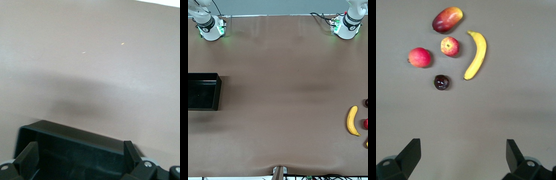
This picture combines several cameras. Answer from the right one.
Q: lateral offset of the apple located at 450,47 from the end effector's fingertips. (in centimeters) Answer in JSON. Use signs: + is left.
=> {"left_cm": 6.9}
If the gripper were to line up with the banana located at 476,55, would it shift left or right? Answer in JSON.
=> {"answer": "right"}
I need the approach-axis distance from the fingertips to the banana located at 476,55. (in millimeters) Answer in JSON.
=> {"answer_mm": 401}
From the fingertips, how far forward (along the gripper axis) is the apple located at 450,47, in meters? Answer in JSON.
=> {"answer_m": 0.373}
